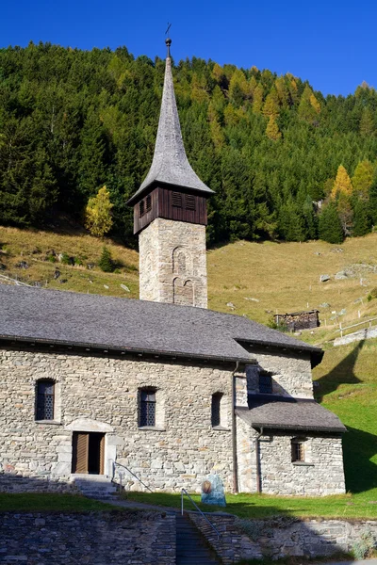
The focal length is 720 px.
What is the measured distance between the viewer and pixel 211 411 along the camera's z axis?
2656 cm

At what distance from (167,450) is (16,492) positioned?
5.46 metres

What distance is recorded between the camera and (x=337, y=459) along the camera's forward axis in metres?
27.4

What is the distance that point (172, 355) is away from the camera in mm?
25781

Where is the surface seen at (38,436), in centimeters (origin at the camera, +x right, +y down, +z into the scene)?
(-489, 502, 2328)

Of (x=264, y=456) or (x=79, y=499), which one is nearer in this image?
(x=79, y=499)

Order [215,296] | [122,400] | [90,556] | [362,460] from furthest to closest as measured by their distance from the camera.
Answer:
[215,296] → [362,460] → [122,400] → [90,556]

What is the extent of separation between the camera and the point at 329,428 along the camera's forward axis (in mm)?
27016

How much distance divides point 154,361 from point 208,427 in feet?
10.3

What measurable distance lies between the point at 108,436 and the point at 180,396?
3.11 metres

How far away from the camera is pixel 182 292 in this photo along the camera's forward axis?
36.7 meters

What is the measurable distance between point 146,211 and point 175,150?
15.6 feet

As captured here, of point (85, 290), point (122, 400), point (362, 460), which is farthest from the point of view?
point (85, 290)

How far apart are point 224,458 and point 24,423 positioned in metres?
7.47

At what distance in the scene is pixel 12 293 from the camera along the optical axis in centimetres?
2833

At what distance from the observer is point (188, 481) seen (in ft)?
82.1

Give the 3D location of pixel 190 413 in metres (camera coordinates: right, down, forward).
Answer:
(0.09, 4.77, 25.97)

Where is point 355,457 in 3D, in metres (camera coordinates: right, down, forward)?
(7.33, 7.66, 31.31)

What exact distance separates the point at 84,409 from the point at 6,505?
6.84 metres

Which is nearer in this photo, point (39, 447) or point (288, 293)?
point (39, 447)

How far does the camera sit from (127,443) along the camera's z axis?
2461cm

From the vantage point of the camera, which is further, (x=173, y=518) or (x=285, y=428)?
(x=285, y=428)

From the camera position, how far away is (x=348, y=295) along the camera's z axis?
76.6 meters
